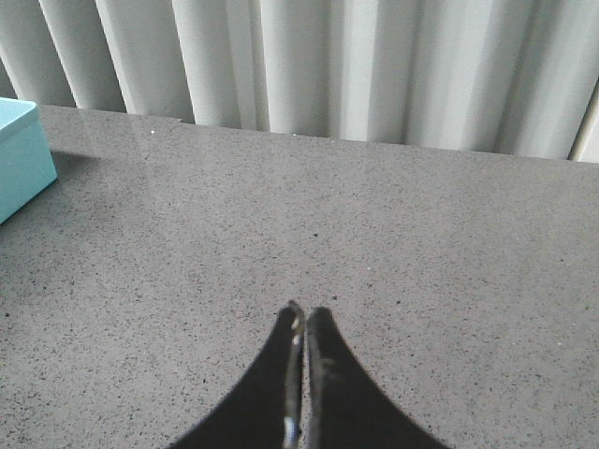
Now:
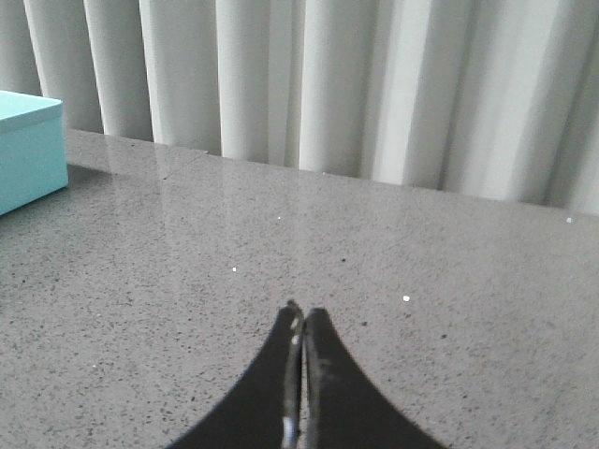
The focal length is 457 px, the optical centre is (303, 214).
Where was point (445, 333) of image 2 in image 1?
[399, 299]
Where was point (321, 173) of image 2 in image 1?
[291, 135]
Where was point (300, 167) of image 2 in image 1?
[272, 130]
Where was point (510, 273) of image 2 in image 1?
[457, 232]
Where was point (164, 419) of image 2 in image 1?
[184, 400]
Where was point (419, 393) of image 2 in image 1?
[377, 356]
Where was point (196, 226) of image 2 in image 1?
[183, 212]
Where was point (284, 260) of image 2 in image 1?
[265, 240]
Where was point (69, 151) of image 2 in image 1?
[48, 135]
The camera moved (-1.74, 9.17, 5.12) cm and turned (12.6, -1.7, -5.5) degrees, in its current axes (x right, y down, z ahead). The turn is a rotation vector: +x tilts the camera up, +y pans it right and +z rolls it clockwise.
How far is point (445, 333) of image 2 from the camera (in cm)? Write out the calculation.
Same point in image 1: (399, 299)
Lens distortion: small
Corrected for the turn = (399, 299) rotated by (-12.6, 1.7, 5.5) degrees = (406, 421)
Disparity in y = 421 - 333 = 88 px
Pixels from centre = 421 - 214 = 207 px
Depth = (focal length * move down - pixels from centre * move ahead) / disparity = (457 * 9.17 - 207 * 5.12) / 88 = (4190.69 - 1059.84) / 88 = 3130.85 / 88 = 35.6 cm
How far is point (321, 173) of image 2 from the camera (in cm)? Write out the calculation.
Same point in image 1: (291, 135)
Lens distortion: small
Corrected for the turn = (291, 135) rotated by (-12.6, 1.7, 5.5) degrees = (307, 236)
Disparity in y = 236 - 173 = 63 px
Pixels from centre = 236 - 214 = 22 px
Depth = (focal length * move down - pixels from centre * move ahead) / disparity = (457 * 9.17 - 22 * 5.12) / 63 = (4190.69 - 112.64) / 63 = 4078.05 / 63 = 64.7 cm
